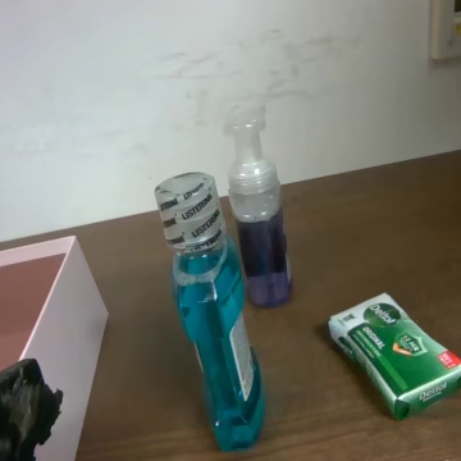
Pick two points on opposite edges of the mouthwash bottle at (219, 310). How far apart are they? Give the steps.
Actual size ≈ 3.3 cm
Opposite edges: (181, 317), (242, 306)
Size in pixels = √((242 − 181)² + (317 − 306)²) = 62 px
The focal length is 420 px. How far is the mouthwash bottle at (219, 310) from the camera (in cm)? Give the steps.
Distance = focal length × actual size / size in pixels = 420 × 3.3 / 62 = 22.4 cm
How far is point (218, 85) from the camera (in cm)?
55.5
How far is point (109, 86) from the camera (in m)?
0.546
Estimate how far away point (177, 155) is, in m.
0.597
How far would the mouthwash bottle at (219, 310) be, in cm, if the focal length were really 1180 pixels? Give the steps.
Distance = focal length × actual size / size in pixels = 1180 × 3.3 / 62 = 62.8 cm
